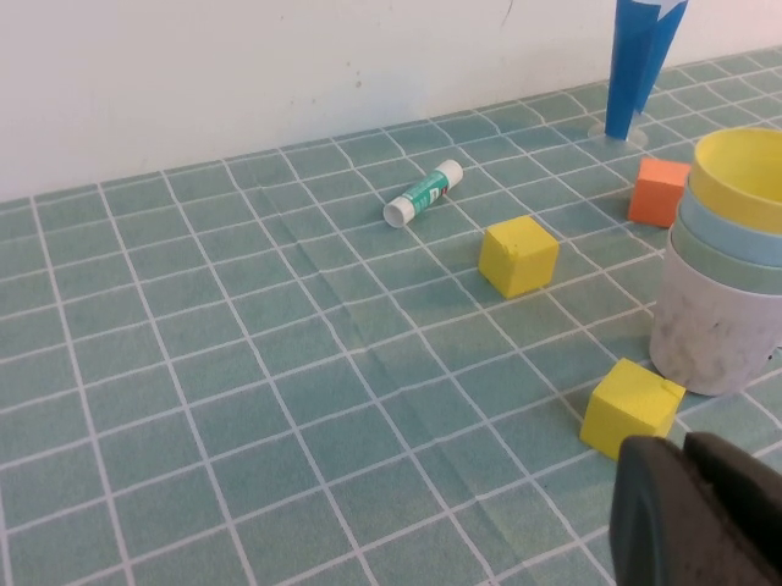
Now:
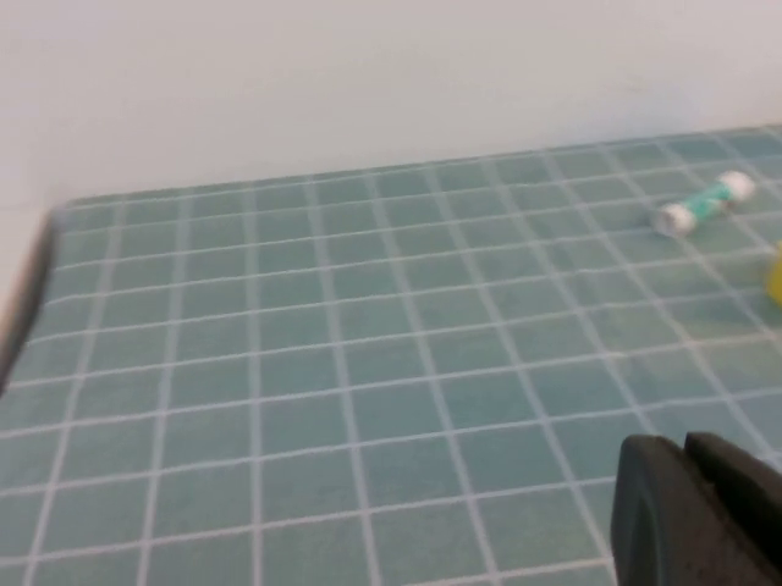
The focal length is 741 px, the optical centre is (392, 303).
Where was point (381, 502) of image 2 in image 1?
[142, 550]
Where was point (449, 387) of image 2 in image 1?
[203, 414]
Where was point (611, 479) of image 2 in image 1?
[358, 474]
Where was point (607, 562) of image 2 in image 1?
[358, 554]
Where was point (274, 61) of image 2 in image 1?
out of view
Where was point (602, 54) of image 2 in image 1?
[319, 53]
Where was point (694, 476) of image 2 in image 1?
on the gripper
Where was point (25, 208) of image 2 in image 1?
out of view
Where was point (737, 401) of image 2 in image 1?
[456, 376]
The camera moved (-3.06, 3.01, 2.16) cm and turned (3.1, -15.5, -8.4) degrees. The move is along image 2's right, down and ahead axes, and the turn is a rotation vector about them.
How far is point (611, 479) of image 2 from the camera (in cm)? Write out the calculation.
Same point in image 1: (358, 474)
Lens distortion: small
With the camera's turn undone = (358, 474) rotated by (-3.1, 15.5, 8.4) degrees = (533, 529)
Parallax in x = 533 - 611 = -78 px
Pixels from centre = 533 - 392 = 141 px
Depth = (focal length · move right - pixels from centre · move ahead) / parallax = (741 · (-3.06) - 141 · 2.16) / (-78) = (-2267.46 - 304.56) / (-78) = -2572.02 / (-78) = 33.0 cm
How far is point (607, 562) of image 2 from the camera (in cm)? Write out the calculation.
Same point in image 1: (358, 554)
Lens distortion: small
With the camera's turn undone = (358, 554) rotated by (-3.1, 15.5, 8.4) degrees = (521, 612)
Parallax in x = 521 - 607 = -86 px
Pixels from centre = 521 - 392 = 129 px
Depth = (focal length · move right - pixels from centre · move ahead) / parallax = (741 · (-3.06) - 129 · 2.16) / (-86) = (-2267.46 - 278.64) / (-86) = -2546.1 / (-86) = 29.6 cm
